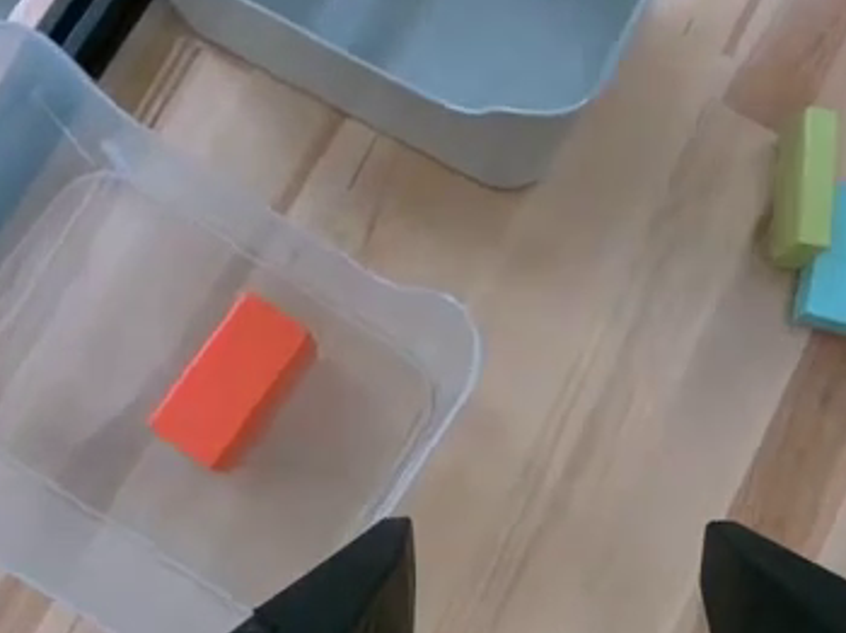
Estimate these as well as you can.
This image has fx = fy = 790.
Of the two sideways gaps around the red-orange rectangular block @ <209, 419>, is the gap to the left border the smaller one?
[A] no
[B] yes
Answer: B
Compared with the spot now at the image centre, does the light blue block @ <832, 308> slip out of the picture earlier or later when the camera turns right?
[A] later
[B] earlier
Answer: A
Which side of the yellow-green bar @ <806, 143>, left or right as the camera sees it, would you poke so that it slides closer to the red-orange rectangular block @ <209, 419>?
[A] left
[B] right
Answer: B
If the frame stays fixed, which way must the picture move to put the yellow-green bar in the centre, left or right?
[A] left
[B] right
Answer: A
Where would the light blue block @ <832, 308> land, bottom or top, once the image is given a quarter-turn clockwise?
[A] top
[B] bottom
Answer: B
